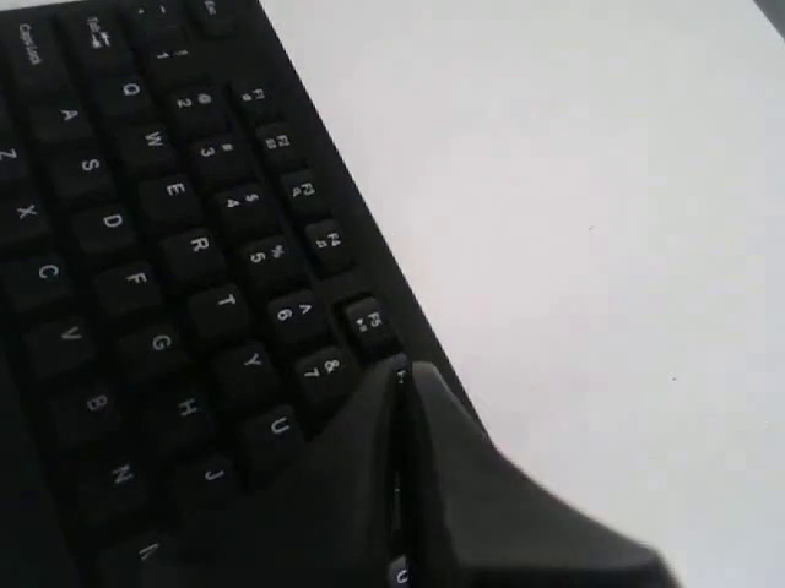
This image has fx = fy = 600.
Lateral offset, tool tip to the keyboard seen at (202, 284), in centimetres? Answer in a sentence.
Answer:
For the fingers to line up with the keyboard seen at (202, 284), the hand should shift 5.4 centimetres to the left.
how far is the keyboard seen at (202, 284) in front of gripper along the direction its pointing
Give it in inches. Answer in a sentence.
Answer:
To be level with the keyboard seen at (202, 284), the gripper must still advance 2.3 inches.
